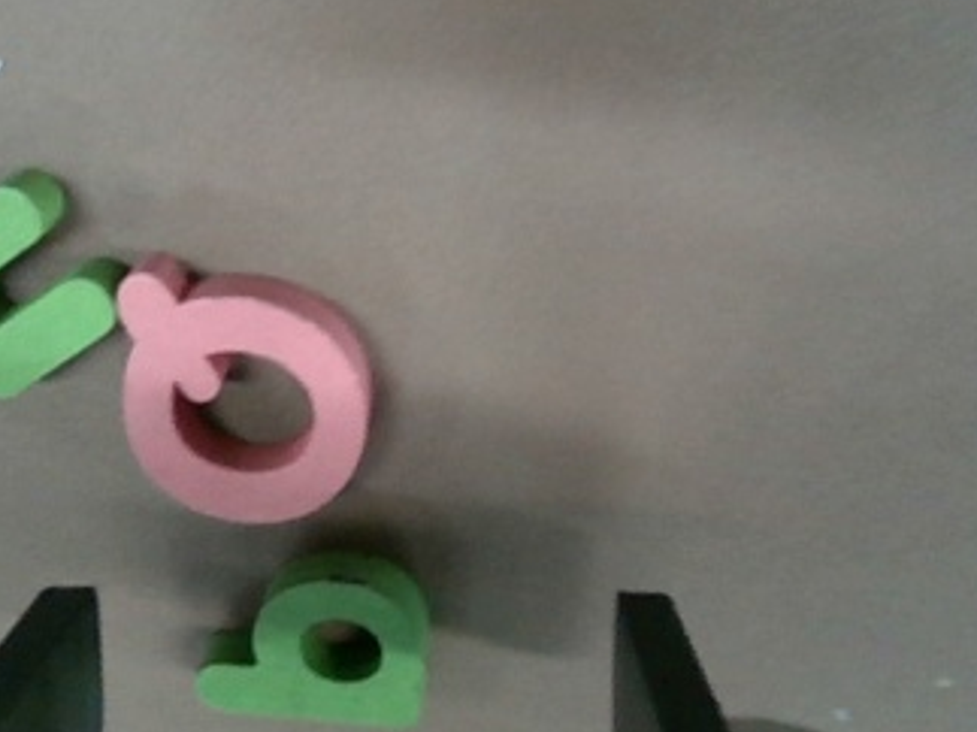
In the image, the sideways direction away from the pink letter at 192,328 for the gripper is right.
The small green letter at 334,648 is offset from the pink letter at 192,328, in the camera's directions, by 16 mm right, 48 mm down and 22 mm forward.
